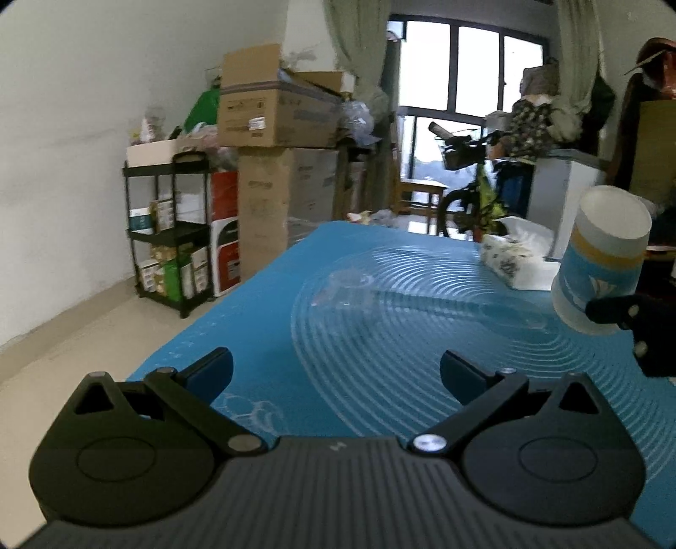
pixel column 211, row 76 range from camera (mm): 1176
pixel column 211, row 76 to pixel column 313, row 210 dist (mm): 848
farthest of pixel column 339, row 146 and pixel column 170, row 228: pixel column 339, row 146
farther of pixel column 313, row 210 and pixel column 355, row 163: pixel column 355, row 163
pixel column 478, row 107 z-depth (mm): 2503
